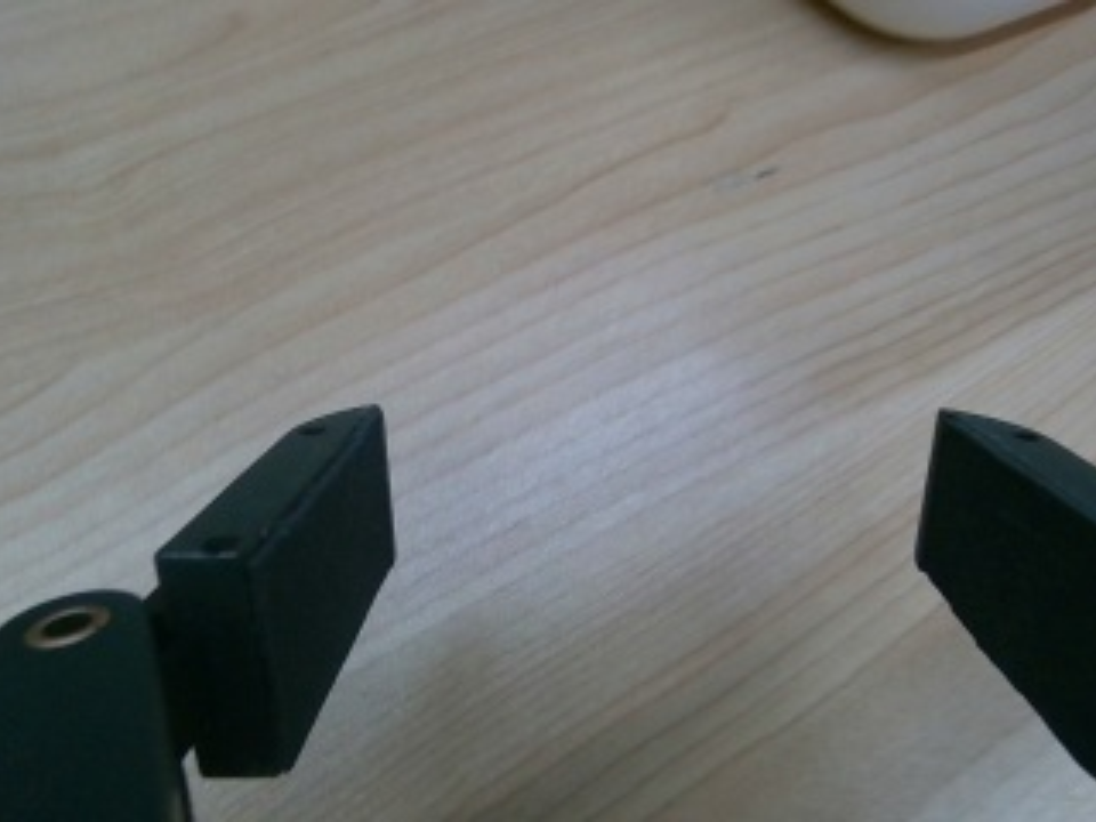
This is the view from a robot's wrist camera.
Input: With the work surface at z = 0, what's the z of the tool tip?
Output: Approx. 2.2 centimetres.
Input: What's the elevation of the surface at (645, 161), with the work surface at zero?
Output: Approx. 0.0 centimetres.
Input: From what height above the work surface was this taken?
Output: Approx. 12.5 centimetres.
